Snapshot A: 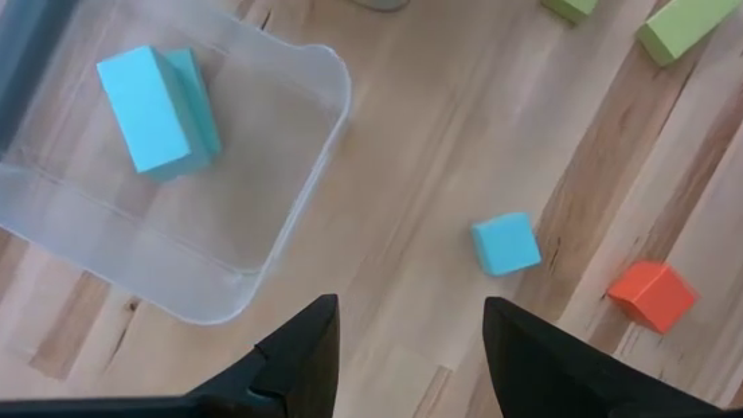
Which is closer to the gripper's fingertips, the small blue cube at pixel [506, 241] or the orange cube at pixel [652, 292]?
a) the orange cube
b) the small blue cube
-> b
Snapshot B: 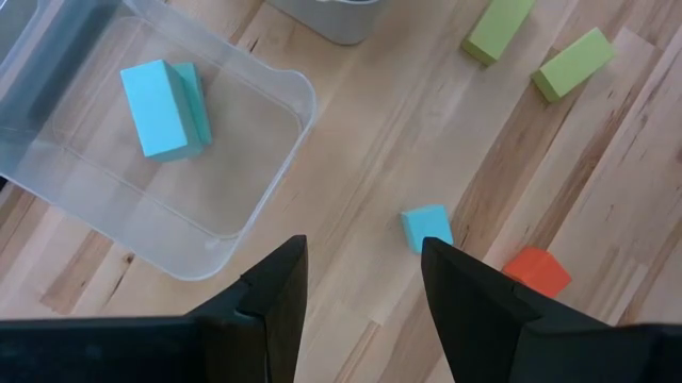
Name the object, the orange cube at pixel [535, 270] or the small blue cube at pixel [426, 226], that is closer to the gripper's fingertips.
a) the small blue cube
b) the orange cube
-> a
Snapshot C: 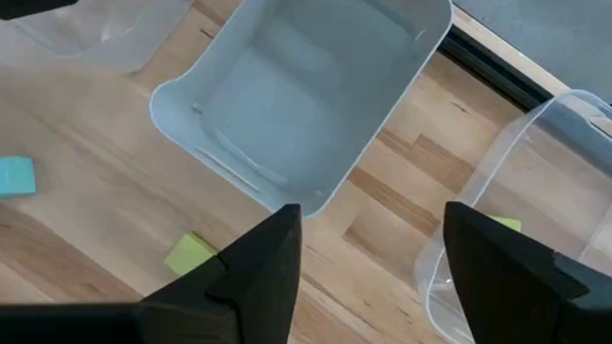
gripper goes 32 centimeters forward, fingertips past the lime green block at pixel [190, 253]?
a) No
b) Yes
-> b
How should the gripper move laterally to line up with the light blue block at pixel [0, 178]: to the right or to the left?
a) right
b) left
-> b
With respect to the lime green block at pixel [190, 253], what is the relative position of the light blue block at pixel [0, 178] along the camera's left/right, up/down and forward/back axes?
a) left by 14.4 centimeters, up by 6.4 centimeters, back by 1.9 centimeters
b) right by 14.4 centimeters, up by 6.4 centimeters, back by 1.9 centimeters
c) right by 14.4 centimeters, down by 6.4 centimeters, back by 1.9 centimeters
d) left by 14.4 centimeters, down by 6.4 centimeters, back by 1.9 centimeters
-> a
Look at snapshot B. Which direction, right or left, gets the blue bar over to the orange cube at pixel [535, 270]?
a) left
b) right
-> b
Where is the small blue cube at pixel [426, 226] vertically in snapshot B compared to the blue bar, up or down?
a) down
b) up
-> a
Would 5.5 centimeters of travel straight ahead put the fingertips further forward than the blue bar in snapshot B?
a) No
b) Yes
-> a
